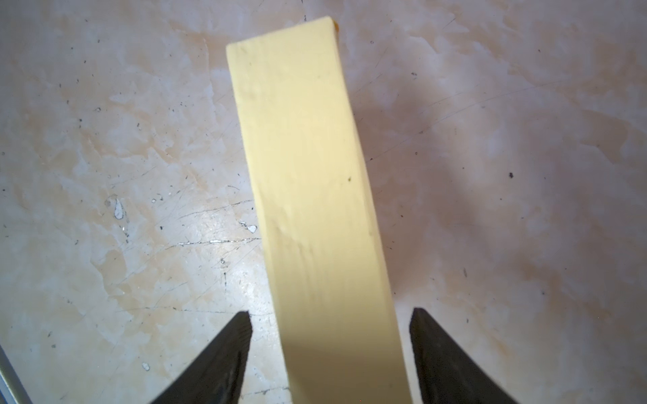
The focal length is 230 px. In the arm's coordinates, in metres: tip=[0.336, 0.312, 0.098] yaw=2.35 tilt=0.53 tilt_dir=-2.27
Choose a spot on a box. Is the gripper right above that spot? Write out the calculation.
Box: pixel (307, 175)
Going straight down, the gripper lands at: (325, 326)
Gap right in the image ≈ -0.004 m
Gap up in the image ≈ 0.056 m
Image right, in the arm's axes = (cos(yaw), sin(yaw)) = (cos(2.35), sin(2.35)) = (-0.703, 0.711)
Image up, in the arm's axes = (-sin(yaw), cos(yaw)) = (-0.711, -0.703)
Move = gap right × image right + gap up × image up = -0.004 × (-0.703, 0.711) + 0.056 × (-0.711, -0.703) = (-0.037, -0.042) m
New position = tip + move = (0.336, 0.312) + (-0.037, -0.042) = (0.299, 0.270) m
Distance to move = √((-0.037)² + (-0.042)²) = 0.056 m
Lined up (within 0.02 m)? 0.056 ≥ 0.02, so no
